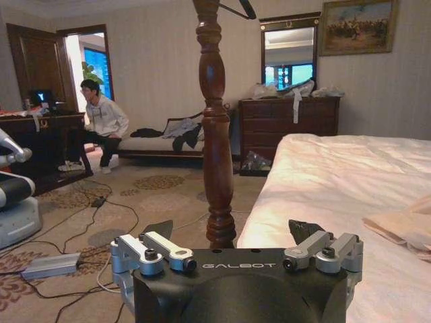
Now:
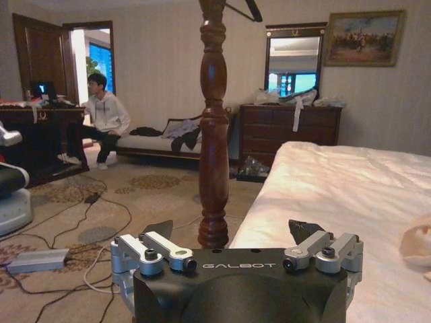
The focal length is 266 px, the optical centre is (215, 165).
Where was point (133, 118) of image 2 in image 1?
[131, 120]
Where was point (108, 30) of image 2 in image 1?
[102, 34]
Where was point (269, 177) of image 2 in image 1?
[271, 171]
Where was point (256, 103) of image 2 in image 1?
[255, 98]
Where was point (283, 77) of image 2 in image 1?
[280, 70]
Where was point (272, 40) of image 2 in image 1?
[266, 33]
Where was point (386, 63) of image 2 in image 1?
[383, 49]
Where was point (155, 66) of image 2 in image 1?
[151, 67]
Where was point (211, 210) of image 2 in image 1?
[217, 206]
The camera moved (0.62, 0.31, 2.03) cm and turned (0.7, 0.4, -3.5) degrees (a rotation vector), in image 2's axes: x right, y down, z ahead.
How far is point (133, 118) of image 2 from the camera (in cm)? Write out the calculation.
In image 1: (131, 120)
Lens distortion: small
With the camera's turn undone = (131, 120) rotated by (-0.7, -0.4, 3.5) degrees = (132, 118)
Disparity in x = 132 - 133 = -1 px, too small to triangulate
Depth ≈ 432.4 cm
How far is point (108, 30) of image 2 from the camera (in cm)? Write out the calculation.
In image 1: (102, 34)
Lens distortion: small
With the camera's turn undone = (102, 34) rotated by (-0.7, -0.4, 3.5) degrees = (109, 31)
Disparity in x = 109 - 108 = 1 px, too small to triangulate
Depth ≈ 414.8 cm
